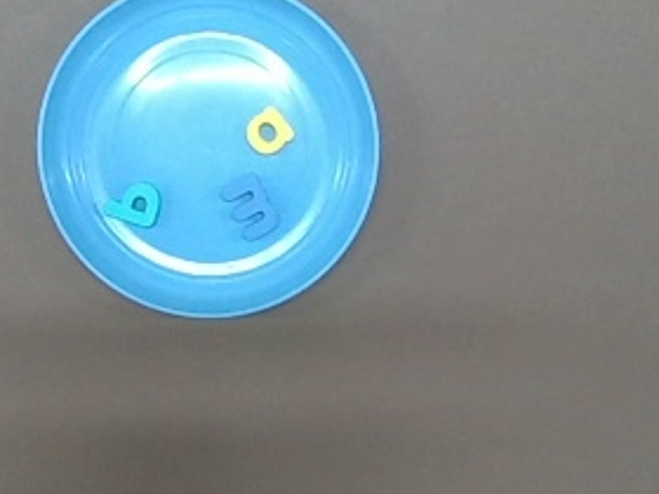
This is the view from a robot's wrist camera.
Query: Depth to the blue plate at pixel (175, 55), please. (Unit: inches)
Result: 21.0 in
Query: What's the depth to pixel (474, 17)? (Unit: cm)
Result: 55.7 cm
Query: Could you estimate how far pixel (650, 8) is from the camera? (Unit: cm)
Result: 56.9 cm
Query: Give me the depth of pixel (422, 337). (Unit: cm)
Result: 57.8 cm
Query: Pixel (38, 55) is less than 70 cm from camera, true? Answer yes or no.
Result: yes
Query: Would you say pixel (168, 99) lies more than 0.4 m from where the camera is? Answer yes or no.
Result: yes
